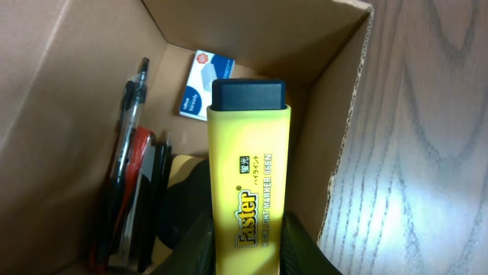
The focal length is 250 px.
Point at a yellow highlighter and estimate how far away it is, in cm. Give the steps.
Position in the image: (248, 111)
Opposite edges: (210, 177), (285, 177)
Apparent size = 285 - 210 = 75 px
Real size ≈ 2.3 cm
Depth = focal length · real size / apparent size = 250 · 2.3 / 75 = 7.7 cm
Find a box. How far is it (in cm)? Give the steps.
Position in the image: (212, 67)
Opposite edges: (197, 119), (216, 54)
Apparent size = √((216 - 197)² + (119 - 54)²) = 68 px
Real size ≈ 5.4 cm
Depth = focal length · real size / apparent size = 250 · 5.4 / 68 = 19.9 cm
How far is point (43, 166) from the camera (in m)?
0.122
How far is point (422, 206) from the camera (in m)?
0.196
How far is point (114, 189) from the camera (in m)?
0.170
